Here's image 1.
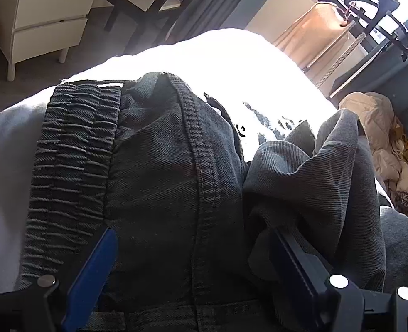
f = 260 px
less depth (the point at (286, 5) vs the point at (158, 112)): the point at (158, 112)
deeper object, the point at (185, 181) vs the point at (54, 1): the point at (54, 1)
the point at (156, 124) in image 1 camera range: 15.0 centimetres
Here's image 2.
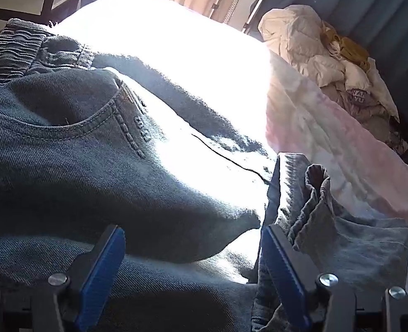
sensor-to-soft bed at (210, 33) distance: 48.7 centimetres
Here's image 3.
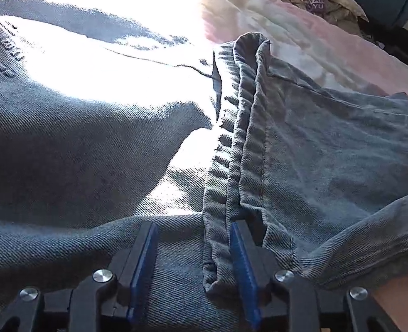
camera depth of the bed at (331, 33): 48.2 centimetres
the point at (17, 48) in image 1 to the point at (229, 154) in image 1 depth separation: 51.5 centimetres
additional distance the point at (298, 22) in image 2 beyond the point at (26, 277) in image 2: 91.7 centimetres
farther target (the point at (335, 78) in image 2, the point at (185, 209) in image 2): the point at (335, 78) in image 2
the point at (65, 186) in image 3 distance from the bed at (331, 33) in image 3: 61.1 centimetres
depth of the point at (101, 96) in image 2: 17.6 centimetres
